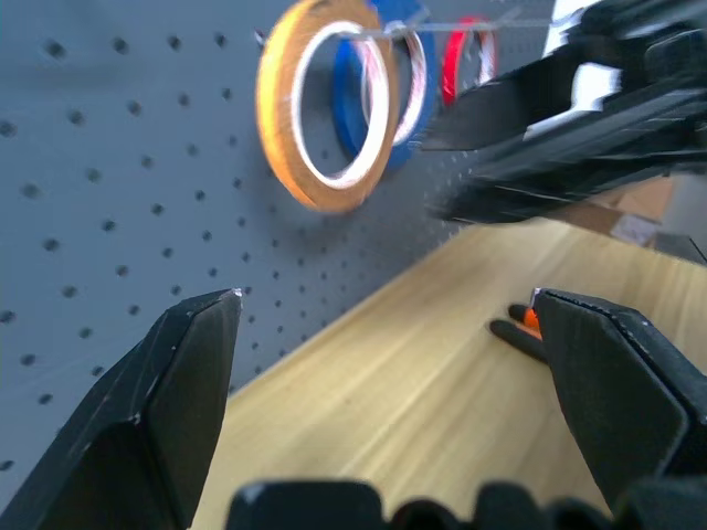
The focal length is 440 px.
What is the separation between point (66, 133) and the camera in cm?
17.7

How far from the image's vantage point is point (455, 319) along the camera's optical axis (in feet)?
1.313

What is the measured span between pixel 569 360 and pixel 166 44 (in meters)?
0.205

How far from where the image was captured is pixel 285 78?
209 mm

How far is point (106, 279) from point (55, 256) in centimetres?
2.7

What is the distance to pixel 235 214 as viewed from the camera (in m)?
0.259

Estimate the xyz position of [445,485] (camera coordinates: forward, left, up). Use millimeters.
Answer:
(266, -57, -134)

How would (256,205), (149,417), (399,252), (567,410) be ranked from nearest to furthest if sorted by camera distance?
(149,417), (567,410), (256,205), (399,252)

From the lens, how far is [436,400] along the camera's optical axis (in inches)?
12.65

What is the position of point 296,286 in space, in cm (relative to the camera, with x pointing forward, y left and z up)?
(33.0, 4.3, -1.5)

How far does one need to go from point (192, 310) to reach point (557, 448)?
0.959 feet

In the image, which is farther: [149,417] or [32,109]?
[32,109]

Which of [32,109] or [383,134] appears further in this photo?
[383,134]

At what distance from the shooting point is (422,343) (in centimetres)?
37.1

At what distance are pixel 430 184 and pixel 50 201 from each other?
0.338 metres

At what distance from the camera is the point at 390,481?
266mm

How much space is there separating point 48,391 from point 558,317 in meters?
0.231

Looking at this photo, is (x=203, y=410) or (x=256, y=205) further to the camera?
(x=256, y=205)

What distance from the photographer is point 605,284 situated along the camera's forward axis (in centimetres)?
46.4

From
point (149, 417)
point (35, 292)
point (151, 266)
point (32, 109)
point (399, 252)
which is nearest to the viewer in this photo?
point (149, 417)

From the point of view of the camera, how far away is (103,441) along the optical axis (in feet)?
0.190

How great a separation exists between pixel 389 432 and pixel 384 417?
0.46 inches

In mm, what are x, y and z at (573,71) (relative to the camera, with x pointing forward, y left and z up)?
(170, -87, 77)
